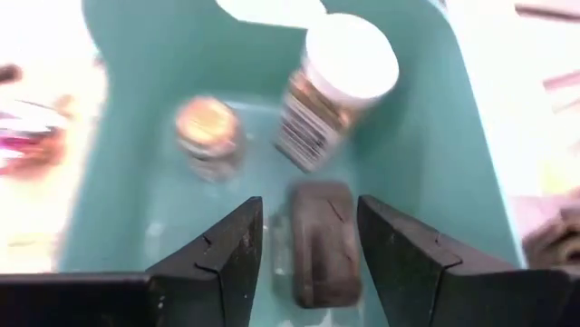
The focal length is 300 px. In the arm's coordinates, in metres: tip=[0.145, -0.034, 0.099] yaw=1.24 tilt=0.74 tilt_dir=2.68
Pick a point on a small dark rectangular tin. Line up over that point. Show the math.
Small dark rectangular tin: at (322, 240)
Going straight down, the gripper lands at: (292, 236)
Gap right in the picture ≈ 0.018 m
Gap up in the picture ≈ -0.002 m
Picture right, in the arm's axes = (cos(yaw), sin(yaw)) = (cos(1.24), sin(1.24)) = (0.325, 0.946)
Picture up, in the arm's axes = (-sin(yaw), cos(yaw)) = (-0.946, 0.325)
Move = gap right * picture right + gap up * picture up = 0.018 * (0.325, 0.946) + (-0.002) * (-0.946, 0.325) = (0.008, 0.016) m
Goal = tip + move = (0.145, -0.034) + (0.008, 0.016) = (0.153, -0.018) m
Length of the move = sqrt(0.008^2 + 0.016^2) = 0.018 m
Lined up before moving (within 0.02 m)? 0.018 < 0.02, so yes
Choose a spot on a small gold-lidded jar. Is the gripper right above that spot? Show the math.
Small gold-lidded jar: at (209, 128)
Going straight down, the gripper lands at: (292, 236)
Gap right in the picture ≈ -0.050 m
Gap up in the picture ≈ 0.056 m
Picture right, in the arm's axes = (cos(yaw), sin(yaw)) = (cos(1.24), sin(1.24)) = (0.325, 0.946)
Picture up, in the arm's axes = (-sin(yaw), cos(yaw)) = (-0.946, 0.325)
Move = gap right * picture right + gap up * picture up = -0.050 * (0.325, 0.946) + 0.056 * (-0.946, 0.325) = (-0.069, -0.029) m
Goal = tip + move = (0.145, -0.034) + (-0.069, -0.029) = (0.076, -0.063) m
Length of the move = sqrt((-0.069)^2 + (-0.029)^2) = 0.075 m
Lined up (within 0.02 m)? 0.075 >= 0.02, so no
